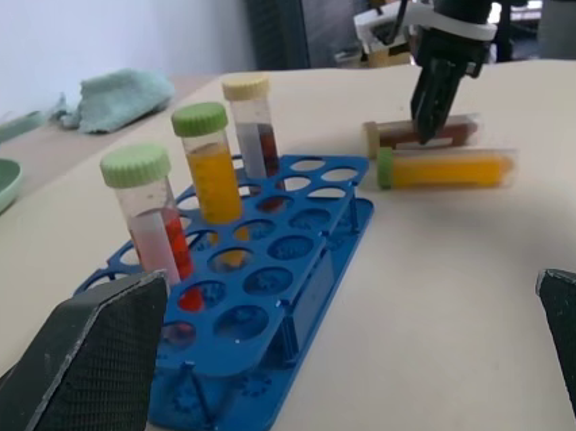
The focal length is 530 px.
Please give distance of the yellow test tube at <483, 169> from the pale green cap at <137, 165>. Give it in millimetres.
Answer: about 293 millimetres
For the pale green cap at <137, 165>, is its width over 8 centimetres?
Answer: no
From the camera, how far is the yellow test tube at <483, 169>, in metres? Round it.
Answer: about 0.44 metres
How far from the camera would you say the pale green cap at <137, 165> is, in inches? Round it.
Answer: about 10 inches
